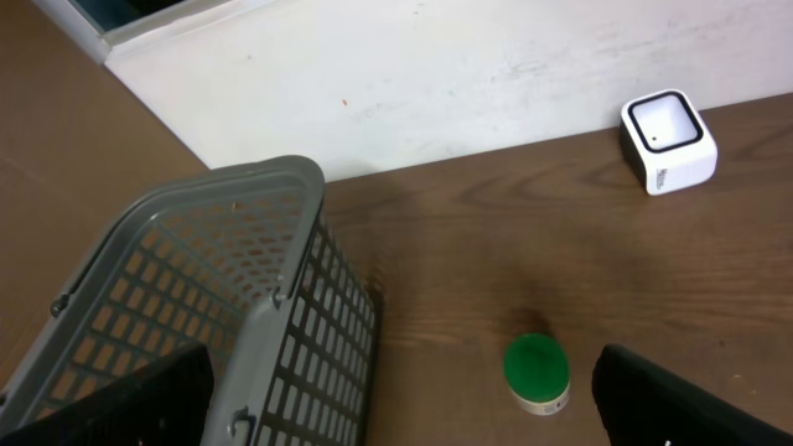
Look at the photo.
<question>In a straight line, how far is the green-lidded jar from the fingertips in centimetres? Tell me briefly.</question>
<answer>36.7cm.</answer>
